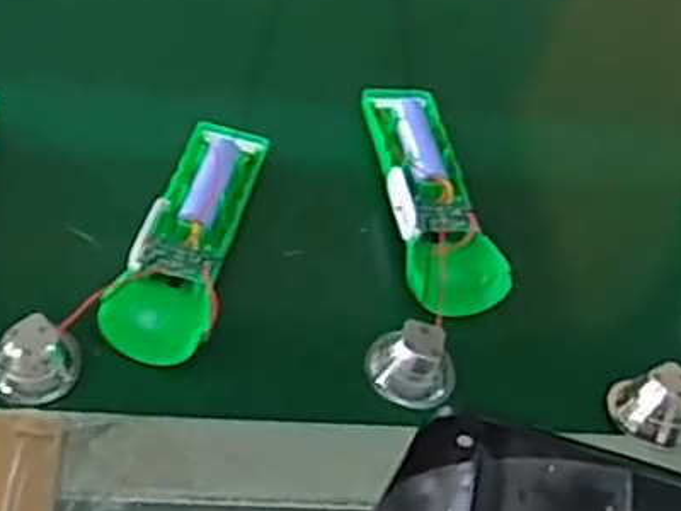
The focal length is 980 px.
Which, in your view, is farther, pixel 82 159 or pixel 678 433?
pixel 82 159

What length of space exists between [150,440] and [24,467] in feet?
0.190

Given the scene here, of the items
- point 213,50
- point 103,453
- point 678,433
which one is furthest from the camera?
point 213,50

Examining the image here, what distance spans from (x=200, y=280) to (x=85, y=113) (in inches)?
19.69

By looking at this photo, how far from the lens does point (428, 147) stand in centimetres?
54.2

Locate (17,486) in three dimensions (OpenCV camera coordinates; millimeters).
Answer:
(-137, 98, 401)

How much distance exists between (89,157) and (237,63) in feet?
0.554

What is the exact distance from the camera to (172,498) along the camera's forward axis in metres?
0.421

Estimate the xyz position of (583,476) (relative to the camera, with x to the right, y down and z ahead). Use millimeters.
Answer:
(70, 65, 305)

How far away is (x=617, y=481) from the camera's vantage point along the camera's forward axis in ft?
0.996

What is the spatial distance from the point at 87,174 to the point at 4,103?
0.104 m

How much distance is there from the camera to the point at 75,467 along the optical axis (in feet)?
1.356

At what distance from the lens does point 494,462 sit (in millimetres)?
318

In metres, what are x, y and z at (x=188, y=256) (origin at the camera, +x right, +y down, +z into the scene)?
(-0.075, 0.000, 0.476)

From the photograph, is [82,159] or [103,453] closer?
[103,453]

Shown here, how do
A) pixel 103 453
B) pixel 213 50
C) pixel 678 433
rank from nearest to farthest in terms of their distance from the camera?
pixel 103 453 → pixel 678 433 → pixel 213 50

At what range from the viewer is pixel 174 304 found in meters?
0.468

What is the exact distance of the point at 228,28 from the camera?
91.4cm

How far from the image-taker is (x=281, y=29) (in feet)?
3.049

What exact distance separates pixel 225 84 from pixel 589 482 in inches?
27.27

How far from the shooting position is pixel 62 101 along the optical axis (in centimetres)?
90.8

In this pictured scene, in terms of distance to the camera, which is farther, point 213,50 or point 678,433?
point 213,50

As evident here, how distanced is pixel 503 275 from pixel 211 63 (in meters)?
0.502
